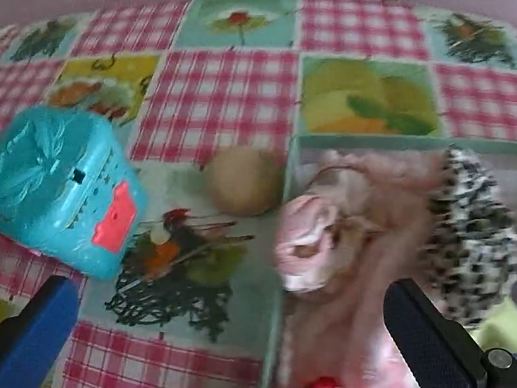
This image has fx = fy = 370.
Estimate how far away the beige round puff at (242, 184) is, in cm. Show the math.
Real span ≈ 4.8 cm
Opposite edges: (239, 217), (246, 146)
Span in the image = √((246 - 239)² + (217 - 146)²) = 71 px
Distance from the camera = focal length × real span / span in the image = 370 × 4.8 / 71 = 25.0 cm
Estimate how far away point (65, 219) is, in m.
0.164
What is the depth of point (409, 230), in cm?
17.0
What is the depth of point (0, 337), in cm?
7.1
